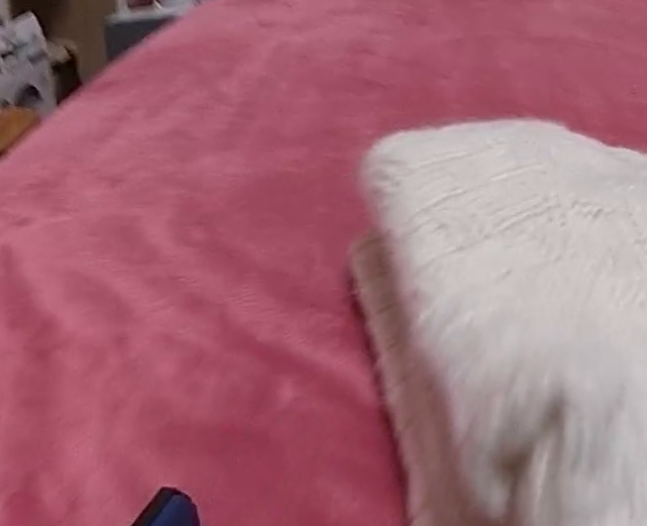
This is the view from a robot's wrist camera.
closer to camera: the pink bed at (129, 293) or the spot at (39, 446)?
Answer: The nearer one is the spot at (39, 446).
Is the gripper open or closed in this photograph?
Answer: It cannot be determined.
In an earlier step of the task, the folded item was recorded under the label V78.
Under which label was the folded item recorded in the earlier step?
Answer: The folded item was recorded under the label V78.
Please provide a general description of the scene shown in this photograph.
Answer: A broad, soft pink surface resembling a bed cover fills most of the view. A fluffy white item lies on the right, on top of a light brown or beige fabric item. Several blurry objects are visible in the background at the upper left, and a dark blue and black tip appears at the bottom edge.
